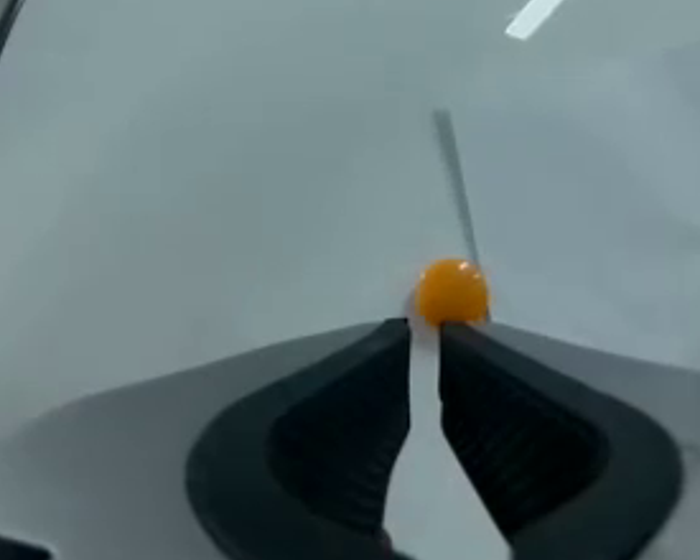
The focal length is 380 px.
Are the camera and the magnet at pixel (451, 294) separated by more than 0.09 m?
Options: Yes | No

Yes

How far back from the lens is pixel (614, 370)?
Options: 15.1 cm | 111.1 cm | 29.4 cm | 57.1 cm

15.1 cm

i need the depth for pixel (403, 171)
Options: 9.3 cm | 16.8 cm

16.8 cm

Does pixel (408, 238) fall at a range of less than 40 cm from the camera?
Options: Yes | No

Yes

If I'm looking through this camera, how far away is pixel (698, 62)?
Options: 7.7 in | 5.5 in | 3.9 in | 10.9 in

5.5 in

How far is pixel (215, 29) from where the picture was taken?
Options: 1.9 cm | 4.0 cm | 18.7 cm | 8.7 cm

18.7 cm

